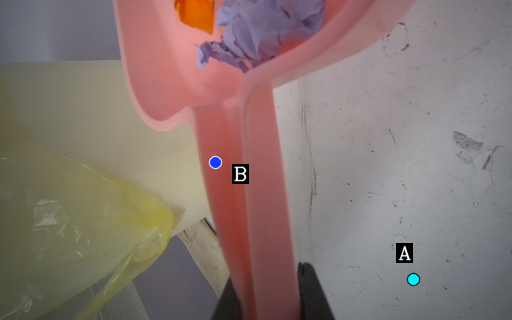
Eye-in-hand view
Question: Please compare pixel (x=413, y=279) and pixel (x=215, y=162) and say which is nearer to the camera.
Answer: It's pixel (x=215, y=162).

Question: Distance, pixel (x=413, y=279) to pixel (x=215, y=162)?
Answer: Best guess: 247mm.

